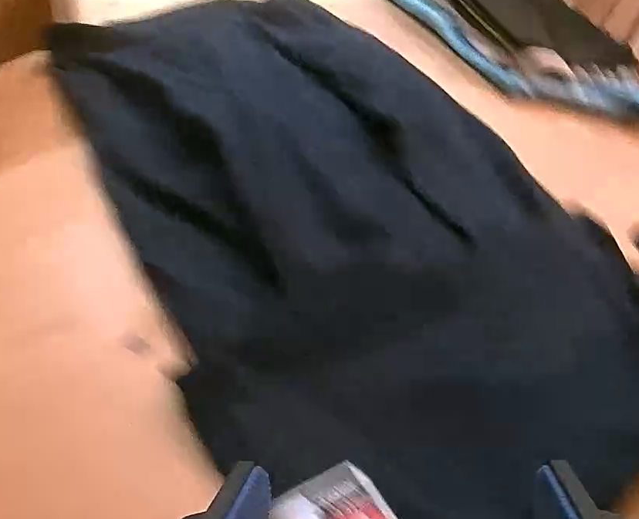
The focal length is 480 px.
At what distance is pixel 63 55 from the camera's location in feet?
1.176

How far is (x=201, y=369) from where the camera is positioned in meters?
0.208

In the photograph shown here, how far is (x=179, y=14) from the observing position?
0.414 meters

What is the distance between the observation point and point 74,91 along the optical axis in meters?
0.327

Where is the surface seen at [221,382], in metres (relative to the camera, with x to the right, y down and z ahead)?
(-0.045, 0.053, 0.206)

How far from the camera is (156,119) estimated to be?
30.4 centimetres

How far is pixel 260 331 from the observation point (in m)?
0.222

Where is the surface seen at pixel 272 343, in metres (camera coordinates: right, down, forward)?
(-0.022, 0.038, 0.219)

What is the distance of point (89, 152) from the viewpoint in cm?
28.9

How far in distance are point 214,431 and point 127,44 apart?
0.337 meters

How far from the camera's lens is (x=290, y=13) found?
0.427 meters

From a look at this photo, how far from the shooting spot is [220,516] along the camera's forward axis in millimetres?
82

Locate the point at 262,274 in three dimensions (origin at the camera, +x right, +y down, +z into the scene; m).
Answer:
(-0.030, 0.007, 0.246)

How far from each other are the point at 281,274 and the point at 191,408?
0.266 feet
